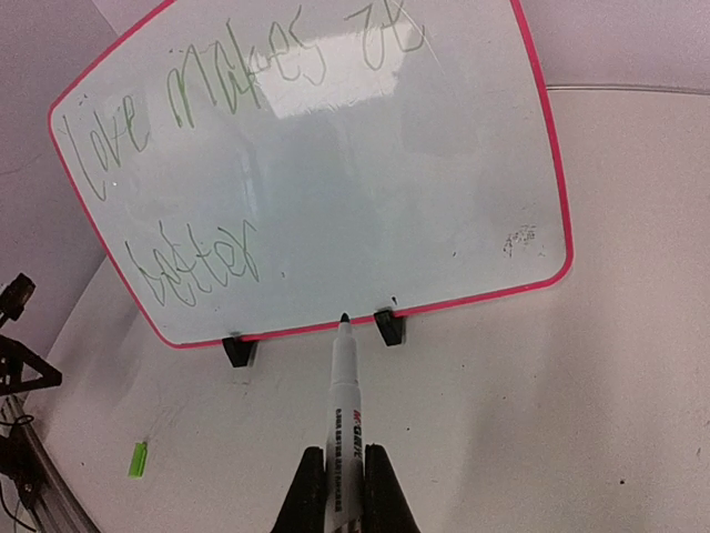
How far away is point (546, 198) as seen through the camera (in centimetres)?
23.1

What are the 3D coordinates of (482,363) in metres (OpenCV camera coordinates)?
(0.103, 0.073, 0.273)

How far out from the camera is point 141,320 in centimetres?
50.0

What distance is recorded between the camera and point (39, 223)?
1.941 ft

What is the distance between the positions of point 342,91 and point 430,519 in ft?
0.756

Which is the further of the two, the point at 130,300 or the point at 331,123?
the point at 130,300

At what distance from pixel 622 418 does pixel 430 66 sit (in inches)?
10.39

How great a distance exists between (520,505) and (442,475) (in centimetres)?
6.0

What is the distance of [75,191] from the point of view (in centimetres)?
31.6

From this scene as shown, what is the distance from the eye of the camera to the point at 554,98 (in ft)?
1.380

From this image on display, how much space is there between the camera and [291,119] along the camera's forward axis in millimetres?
243

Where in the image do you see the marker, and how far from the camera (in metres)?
(342, 400), 0.105 metres

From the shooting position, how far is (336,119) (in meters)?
0.237

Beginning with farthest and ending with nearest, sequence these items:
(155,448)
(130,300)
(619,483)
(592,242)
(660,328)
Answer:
(130,300) → (155,448) → (592,242) → (660,328) → (619,483)

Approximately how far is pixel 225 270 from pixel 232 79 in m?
0.161

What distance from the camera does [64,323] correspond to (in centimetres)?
65.2

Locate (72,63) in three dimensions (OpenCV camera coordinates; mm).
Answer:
(-593, -440, 598)

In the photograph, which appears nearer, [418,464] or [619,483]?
[619,483]
